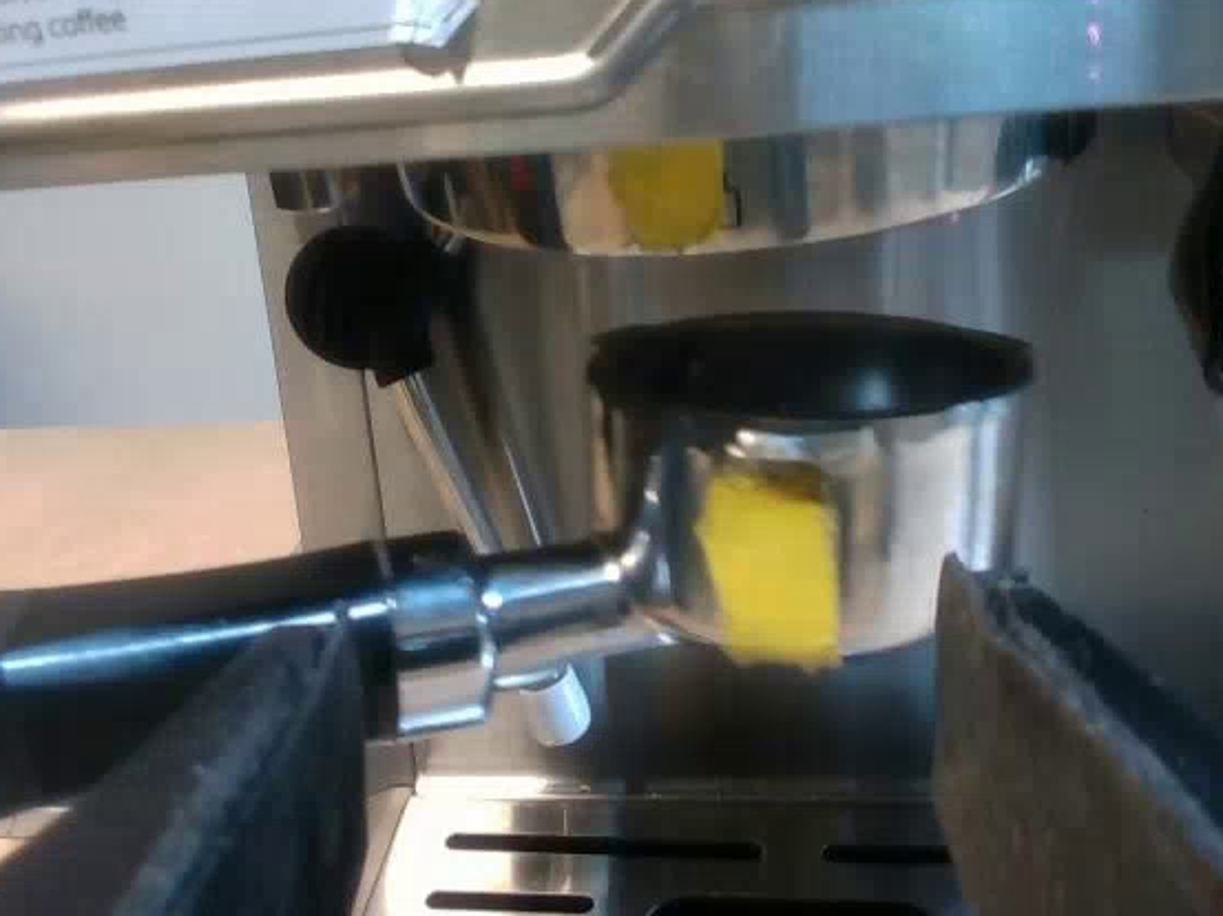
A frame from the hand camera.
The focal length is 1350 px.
> Relative to the black knob seen at (357, 306), is steering to the left a move toward or away from it?
1. away from
2. toward
2.
> If you stood beside the camera facing the same way as the lens, which side is the metal holder seen at (828, 512) on, left or right?
1. left
2. right
2.
> If you cut the picture in two and binned the half without the black knob seen at (357, 306), which half, right or left, did you bin?
1. right
2. left
1.
> Would the metal holder seen at (828, 512) mostly fit inside a crop of the image's left half?
1. no
2. yes
1.
